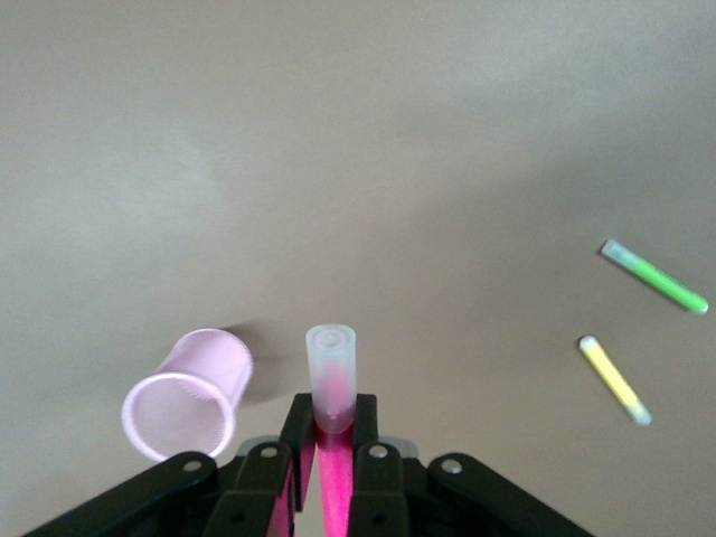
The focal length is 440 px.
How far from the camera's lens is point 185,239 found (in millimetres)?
414

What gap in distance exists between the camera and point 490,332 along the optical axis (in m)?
0.454

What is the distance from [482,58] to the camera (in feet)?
1.241

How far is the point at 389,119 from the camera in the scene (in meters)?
0.390

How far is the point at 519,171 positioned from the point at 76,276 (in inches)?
17.31

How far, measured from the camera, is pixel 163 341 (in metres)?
0.443

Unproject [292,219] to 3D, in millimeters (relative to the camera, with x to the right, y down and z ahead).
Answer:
(-65, -51, 412)

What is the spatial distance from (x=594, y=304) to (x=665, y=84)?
8.49 inches

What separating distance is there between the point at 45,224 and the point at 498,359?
469 millimetres

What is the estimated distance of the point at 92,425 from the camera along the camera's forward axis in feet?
1.538

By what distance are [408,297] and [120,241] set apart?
285 mm

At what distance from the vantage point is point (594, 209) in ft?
1.382

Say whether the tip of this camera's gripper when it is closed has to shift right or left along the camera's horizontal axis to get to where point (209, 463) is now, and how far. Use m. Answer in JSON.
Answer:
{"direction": "left", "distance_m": 0.029}

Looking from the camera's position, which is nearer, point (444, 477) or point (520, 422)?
point (444, 477)

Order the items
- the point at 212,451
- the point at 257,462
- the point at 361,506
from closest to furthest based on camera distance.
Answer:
1. the point at 361,506
2. the point at 257,462
3. the point at 212,451

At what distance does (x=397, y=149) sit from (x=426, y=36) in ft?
0.319

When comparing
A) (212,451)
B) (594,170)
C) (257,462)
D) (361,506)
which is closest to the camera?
(361,506)

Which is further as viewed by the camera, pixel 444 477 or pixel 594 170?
pixel 594 170

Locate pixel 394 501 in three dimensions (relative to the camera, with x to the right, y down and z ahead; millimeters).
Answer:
(7, 48, 91)

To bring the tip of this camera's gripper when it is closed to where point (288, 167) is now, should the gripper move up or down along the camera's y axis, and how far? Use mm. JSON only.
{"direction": "up", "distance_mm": 160}

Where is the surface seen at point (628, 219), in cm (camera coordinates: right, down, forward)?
(26.4, -5.3, 42.5)

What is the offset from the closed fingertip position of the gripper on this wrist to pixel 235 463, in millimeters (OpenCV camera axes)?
(-25, -9, -43)

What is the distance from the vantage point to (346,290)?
1.426ft

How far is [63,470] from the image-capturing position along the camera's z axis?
483 mm

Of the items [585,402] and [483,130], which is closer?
[483,130]

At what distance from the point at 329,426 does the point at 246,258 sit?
29.5cm

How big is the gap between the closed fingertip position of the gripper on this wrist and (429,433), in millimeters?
353
